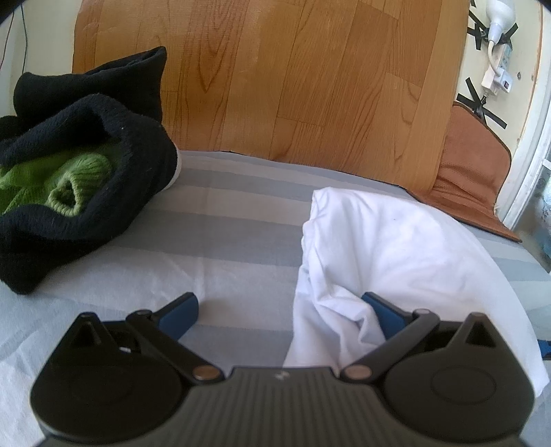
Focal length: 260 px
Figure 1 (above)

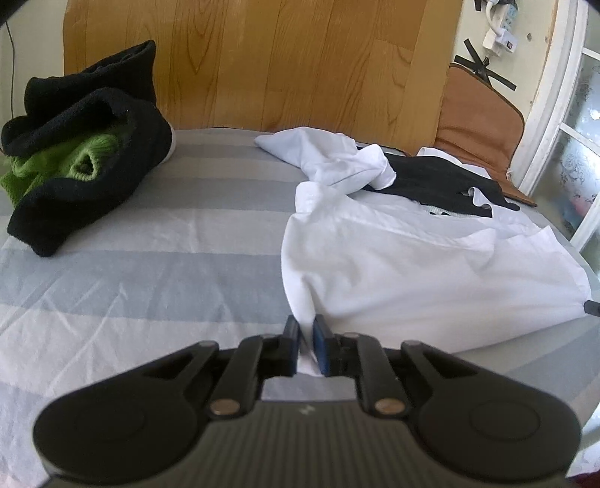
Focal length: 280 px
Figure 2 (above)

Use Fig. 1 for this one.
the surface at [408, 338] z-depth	2.9 in.
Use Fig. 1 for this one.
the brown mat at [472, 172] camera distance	20.1 in.
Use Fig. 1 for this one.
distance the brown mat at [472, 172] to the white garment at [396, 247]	21.7 in.
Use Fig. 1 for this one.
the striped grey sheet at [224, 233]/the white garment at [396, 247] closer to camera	The white garment.
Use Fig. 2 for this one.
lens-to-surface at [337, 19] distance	13.6 in.
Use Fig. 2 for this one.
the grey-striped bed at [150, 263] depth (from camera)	7.3 in.
